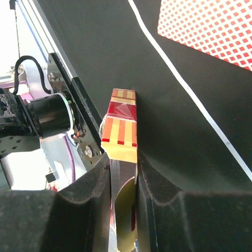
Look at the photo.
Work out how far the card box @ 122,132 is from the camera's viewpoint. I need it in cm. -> 12.4 centimetres
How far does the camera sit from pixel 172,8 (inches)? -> 5.2 inches
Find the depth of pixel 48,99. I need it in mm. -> 311 millimetres
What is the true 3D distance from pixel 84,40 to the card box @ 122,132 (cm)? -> 16.4 centimetres
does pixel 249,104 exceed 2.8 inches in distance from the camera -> yes
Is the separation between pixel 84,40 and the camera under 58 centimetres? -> yes
